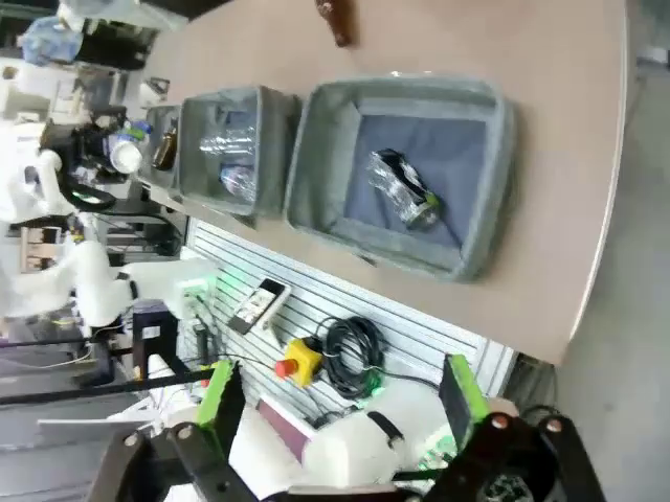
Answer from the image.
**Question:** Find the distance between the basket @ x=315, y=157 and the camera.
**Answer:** 55.3 centimeters

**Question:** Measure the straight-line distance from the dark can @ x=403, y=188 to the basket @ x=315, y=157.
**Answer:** 16.3 centimeters

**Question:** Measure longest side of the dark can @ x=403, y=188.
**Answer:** 12.1 centimeters

